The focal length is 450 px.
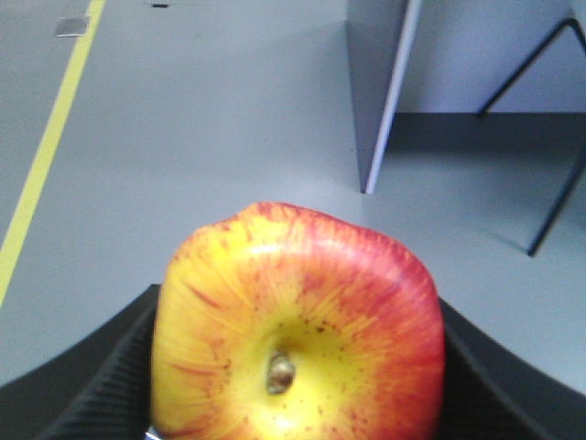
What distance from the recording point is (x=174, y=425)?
0.10 metres

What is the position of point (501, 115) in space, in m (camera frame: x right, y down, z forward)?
(0.692, -0.294, 1.520)

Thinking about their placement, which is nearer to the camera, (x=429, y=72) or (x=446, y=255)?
(x=446, y=255)

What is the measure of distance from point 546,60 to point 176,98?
1170 millimetres

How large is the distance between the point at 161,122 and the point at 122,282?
0.57 m

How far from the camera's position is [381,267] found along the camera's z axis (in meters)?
0.10

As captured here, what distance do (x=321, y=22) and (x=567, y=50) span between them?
2.832 feet

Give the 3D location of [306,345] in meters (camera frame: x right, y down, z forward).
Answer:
(0.003, 0.033, 0.105)

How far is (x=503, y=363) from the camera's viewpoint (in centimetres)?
9.1

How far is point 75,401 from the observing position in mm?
74

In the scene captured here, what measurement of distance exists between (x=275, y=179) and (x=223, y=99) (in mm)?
384

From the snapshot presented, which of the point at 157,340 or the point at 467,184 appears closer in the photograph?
the point at 157,340

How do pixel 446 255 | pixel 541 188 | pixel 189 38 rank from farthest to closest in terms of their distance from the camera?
pixel 189 38, pixel 541 188, pixel 446 255

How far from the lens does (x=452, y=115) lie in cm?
152.1

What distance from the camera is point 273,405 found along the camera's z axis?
0.334 ft

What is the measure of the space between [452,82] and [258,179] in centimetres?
67.5

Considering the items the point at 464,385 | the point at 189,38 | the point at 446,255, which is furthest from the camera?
the point at 189,38

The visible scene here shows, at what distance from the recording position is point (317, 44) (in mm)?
1703

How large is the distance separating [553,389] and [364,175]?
1.26m

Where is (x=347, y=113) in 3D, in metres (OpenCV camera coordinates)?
(0.180, -0.307, 1.524)

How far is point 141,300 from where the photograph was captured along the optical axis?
0.11 m

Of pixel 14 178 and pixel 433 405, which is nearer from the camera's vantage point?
pixel 433 405

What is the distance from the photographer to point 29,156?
57.41 inches
